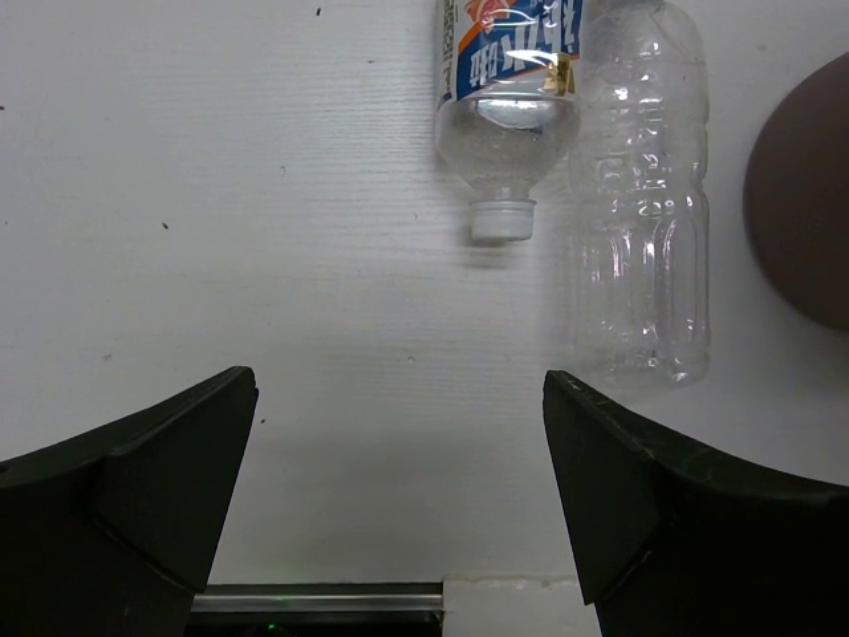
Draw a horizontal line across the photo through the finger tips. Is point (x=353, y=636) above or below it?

Below.

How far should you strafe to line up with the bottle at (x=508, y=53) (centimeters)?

4.4 centimeters right.

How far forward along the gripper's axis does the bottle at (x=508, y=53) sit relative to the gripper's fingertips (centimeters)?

Approximately 14.5 centimeters.

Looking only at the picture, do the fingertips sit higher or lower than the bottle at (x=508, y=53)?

Lower.

